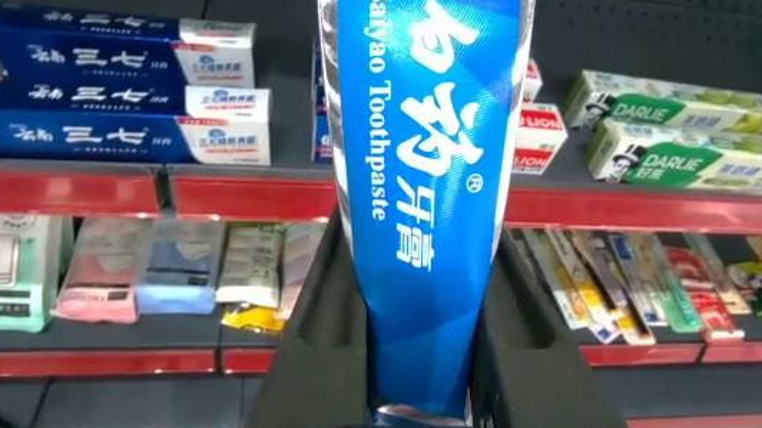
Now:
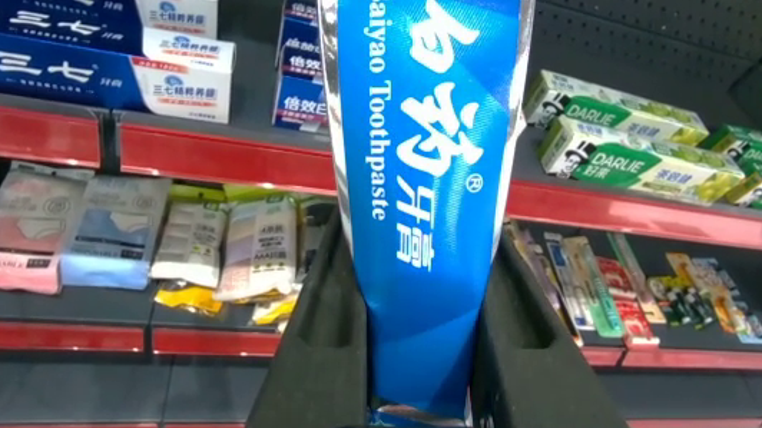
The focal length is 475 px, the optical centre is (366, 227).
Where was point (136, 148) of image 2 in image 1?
[190, 196]
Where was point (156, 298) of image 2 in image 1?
[223, 321]
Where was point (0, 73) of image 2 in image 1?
[68, 145]
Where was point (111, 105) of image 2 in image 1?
[164, 160]
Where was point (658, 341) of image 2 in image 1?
[742, 334]
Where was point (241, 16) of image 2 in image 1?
[275, 57]
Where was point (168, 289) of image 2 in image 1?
[233, 312]
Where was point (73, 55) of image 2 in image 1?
[127, 121]
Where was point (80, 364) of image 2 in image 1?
[163, 385]
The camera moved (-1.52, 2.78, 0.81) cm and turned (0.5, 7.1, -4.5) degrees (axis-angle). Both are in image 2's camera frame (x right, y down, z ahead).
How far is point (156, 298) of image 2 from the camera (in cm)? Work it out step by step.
Same point in image 1: (223, 321)
Lens distortion: small
Corrected for the turn = (223, 321) rotated by (-0.5, -7.1, 4.5) degrees = (148, 315)
Shift in y = 315 - 298 = 17 px
Pixels from centre = 315 - 227 = 88 px
Depth = (focal length * move down - pixels from centre * move ahead) / shift = (475 * 2.78 - 88 * 0.81) / 17 = (1320.5 - 71.28) / 17 = 1249.22 / 17 = 73.5 cm
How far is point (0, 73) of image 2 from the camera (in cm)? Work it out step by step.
Same point in image 1: (68, 145)
Lens distortion: small
Corrected for the turn = (68, 145) rotated by (-0.5, -7.1, 4.5) degrees = (-13, 114)
Shift in y = 114 - 73 = 41 px
Pixels from centre = 114 - 227 = -113 px
Depth = (focal length * move down - pixels from centre * move ahead) / shift = (475 * 2.78 - (-113) * 0.81) / 41 = (1320.5 - (-91.53)) / 41 = 1412.03 / 41 = 34.4 cm
